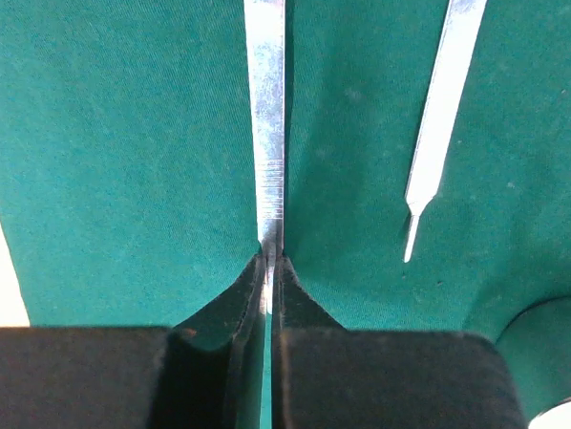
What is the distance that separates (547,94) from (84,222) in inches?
6.79

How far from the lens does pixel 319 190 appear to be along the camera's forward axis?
129mm

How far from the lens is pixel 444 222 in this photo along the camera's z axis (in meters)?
0.125

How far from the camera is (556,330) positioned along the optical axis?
122 millimetres

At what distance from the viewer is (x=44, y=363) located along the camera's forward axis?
0.031 meters

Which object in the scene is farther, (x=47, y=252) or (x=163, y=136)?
(x=47, y=252)

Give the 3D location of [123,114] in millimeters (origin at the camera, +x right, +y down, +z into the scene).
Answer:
(-57, -35, 131)

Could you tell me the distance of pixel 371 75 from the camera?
109 millimetres

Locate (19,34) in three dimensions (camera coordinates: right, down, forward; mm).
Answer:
(-90, -61, 125)

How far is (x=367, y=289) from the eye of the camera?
0.474 feet

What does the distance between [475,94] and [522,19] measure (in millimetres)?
20

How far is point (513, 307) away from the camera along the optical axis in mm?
135

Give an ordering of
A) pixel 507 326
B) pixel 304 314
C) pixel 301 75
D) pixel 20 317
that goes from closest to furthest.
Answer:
pixel 304 314 < pixel 301 75 < pixel 507 326 < pixel 20 317

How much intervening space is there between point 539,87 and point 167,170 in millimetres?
121

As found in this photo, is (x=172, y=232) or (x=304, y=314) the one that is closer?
(x=304, y=314)

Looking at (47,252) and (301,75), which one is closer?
(301,75)

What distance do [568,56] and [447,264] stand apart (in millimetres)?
71

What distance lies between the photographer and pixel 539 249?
0.123 m

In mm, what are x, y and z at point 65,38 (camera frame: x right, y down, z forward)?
(-73, -58, 123)

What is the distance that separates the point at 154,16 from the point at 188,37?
0.040ft

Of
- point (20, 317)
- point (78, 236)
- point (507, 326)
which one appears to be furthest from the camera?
point (20, 317)

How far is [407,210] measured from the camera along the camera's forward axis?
126 mm

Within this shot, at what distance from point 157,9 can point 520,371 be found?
0.164 meters
